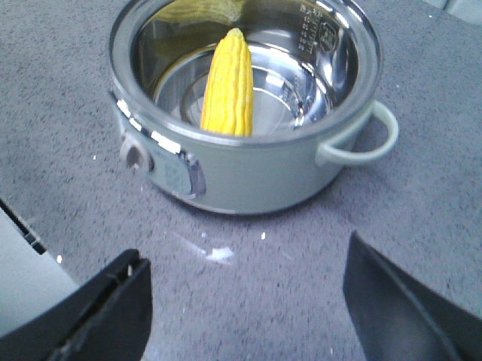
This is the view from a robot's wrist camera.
Estimate the left/right move needed to align the gripper with the pot at column 315, row 49. Roughly is fine.
Seen from the wrist camera, the pot at column 315, row 49 is offset from the fingertips by 0.08 m to the right.
Hey, is the yellow corn at column 228, row 95 within 0.33 m of your fingertips right now? (Y/N)
Y.
How far does the TCP still need to travel forward to reach the level of the pot at column 315, row 49? Roughly is fine.
Ignoring sideways offset, the pot at column 315, row 49 is ahead of the fingertips along the gripper's pointing direction by 0.32 m.
vertical offset, wrist-cam image, gripper line to the pot at column 315, row 49
Roughly is fine.
Measured in the wrist cam image, the pot at column 315, row 49's vertical distance from the end effector's aim line is 0.05 m up.
